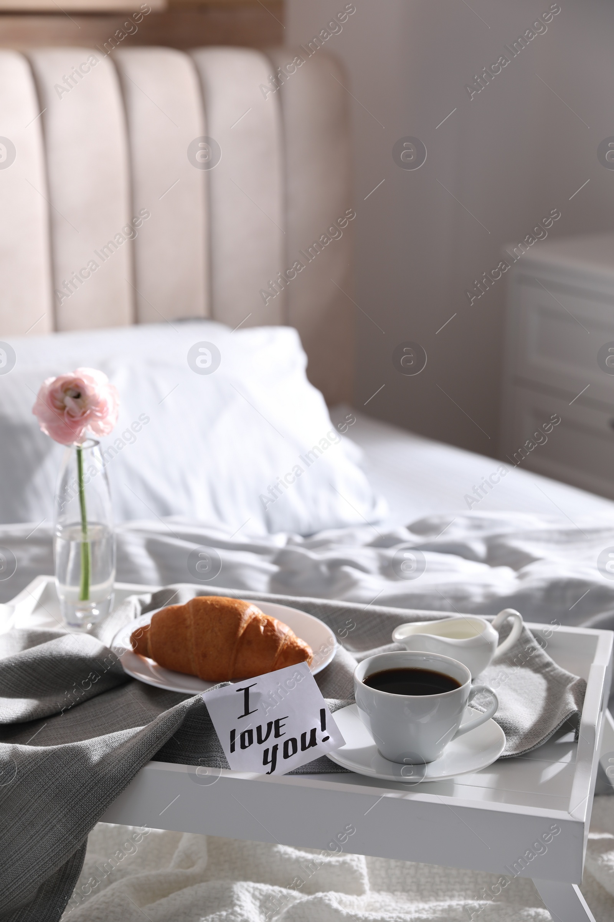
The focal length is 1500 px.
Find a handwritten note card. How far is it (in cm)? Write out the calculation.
Pixel: (273, 722)
Endpoints: (212, 720), (335, 724)
Apparent size = √((335 - 212)² + (724 - 720)²) = 123 px
Real size ≈ 9.9 cm
Distance from the camera = focal length × real size / apparent size = 1500 × 9.9 / 123 = 120.7 cm
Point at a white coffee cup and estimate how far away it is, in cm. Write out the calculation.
Pixel: (416, 713)
Endpoints: (357, 705), (495, 711)
Apparent size = √((495 - 357)² + (711 - 705)²) = 138 px
Real size ≈ 10.9 cm
Distance from the camera = focal length × real size / apparent size = 1500 × 10.9 / 138 = 118.5 cm
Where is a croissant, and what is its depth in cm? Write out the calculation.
Pixel: (218, 640)
Endpoints: (132, 634), (310, 647)
Apparent size = √((310 - 132)² + (647 - 634)²) = 178 px
Real size ≈ 15.7 cm
Distance from the camera = focal length × real size / apparent size = 1500 × 15.7 / 178 = 132.3 cm
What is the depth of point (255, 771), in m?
1.186
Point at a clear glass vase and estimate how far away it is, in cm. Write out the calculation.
Pixel: (83, 537)
Endpoints: (83, 443), (85, 629)
Apparent size = √((85 - 83)² + (629 - 443)²) = 186 px
Real size ≈ 18.6 cm
Distance from the camera = focal length × real size / apparent size = 1500 × 18.6 / 186 = 150.0 cm
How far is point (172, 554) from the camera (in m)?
1.786
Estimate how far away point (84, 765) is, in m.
1.193
